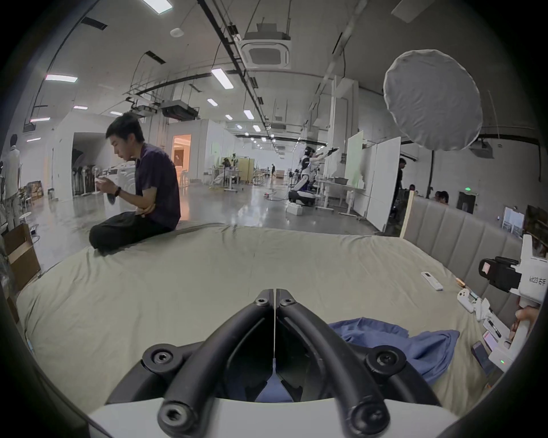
Depth-wise, the point at x=376, y=168 or the point at x=192, y=231: which comes first? Answer: the point at x=192, y=231
how far is the point at x=371, y=124 from the point at x=376, y=168 in real life
Use feet. Answer: 15.1 ft
Please give distance of the point at x=199, y=110 from the point at x=193, y=167. Use feet. Answer: 9.0 ft
What distance is the point at x=193, y=167 from the camera at, in feet? Answer: 20.4 ft
